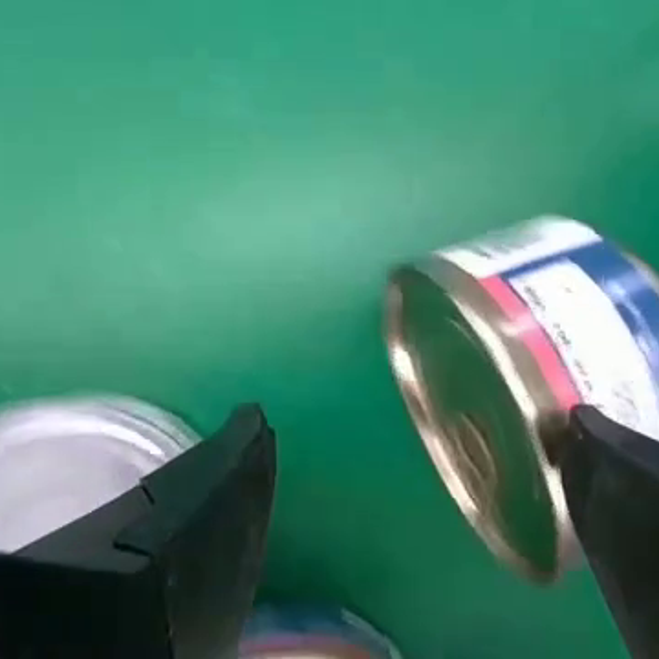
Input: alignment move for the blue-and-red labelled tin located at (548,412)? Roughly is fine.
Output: 24 mm to the right, then 6 mm up
